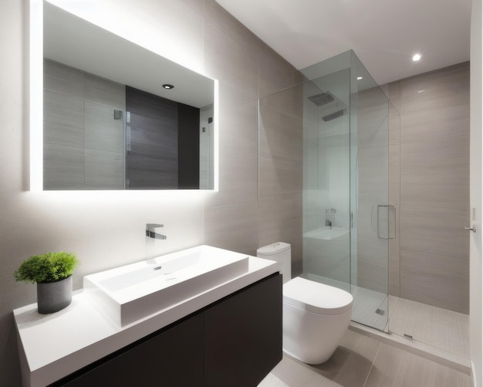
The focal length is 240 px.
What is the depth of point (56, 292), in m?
0.87
